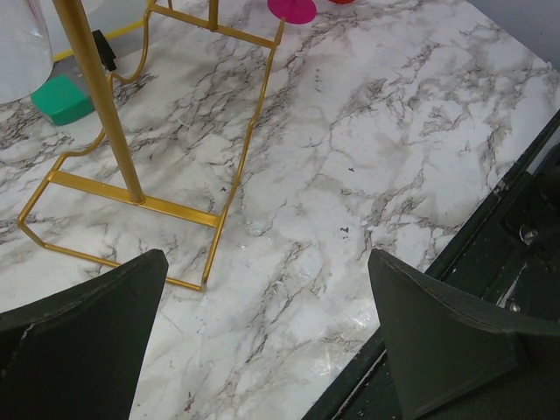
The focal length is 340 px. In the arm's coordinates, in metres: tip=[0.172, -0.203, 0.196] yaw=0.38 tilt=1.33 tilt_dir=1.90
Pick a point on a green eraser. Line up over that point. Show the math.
Green eraser: at (63, 100)
Spot straight below the gripper: (237, 322)
Error right in the picture ≈ -0.191 m
Error up in the picture ≈ 0.210 m
Picture right, in the arm's axes = (cos(yaw), sin(yaw)) = (cos(0.38), sin(0.38)) = (0.929, 0.371)
Picture up, in the arm's axes = (-sin(yaw), cos(yaw)) = (-0.371, 0.929)
Move = error right * picture right + error up * picture up = -0.191 * (0.929, 0.371) + 0.210 * (-0.371, 0.929) = (-0.255, 0.124) m
Target = tip + move = (0.172, -0.203) + (-0.255, 0.124) = (-0.083, -0.079) m
Length of the move = sqrt((-0.255)^2 + 0.124^2) = 0.284 m
Lined up before moving (within 0.02 m)? 0.284 >= 0.02, so no
